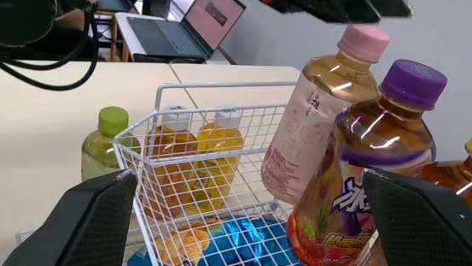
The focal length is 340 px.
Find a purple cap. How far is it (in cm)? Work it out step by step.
Position in the image: (413, 83)
Edges: (388, 71), (439, 96)
Size in pixels = sqrt((439 - 388)^2 + (96 - 71)^2) = 57 px
Real size: about 3.2 cm
Depth = focal length * real size / size in pixels = 340 * 3.2 / 57 = 19.1 cm
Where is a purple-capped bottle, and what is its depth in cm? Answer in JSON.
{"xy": [382, 133], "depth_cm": 20.2}
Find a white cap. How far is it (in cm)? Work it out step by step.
Position in the image: (227, 119)
Edges: (214, 117), (241, 117)
Size in pixels = 241 - 214 = 27 px
Real size: about 3.3 cm
Depth = focal length * real size / size in pixels = 340 * 3.3 / 27 = 41.6 cm
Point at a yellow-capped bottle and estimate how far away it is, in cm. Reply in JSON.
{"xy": [219, 136], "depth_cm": 41.4}
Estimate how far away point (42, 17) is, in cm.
24.9
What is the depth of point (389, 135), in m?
0.201
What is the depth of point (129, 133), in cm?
29.6
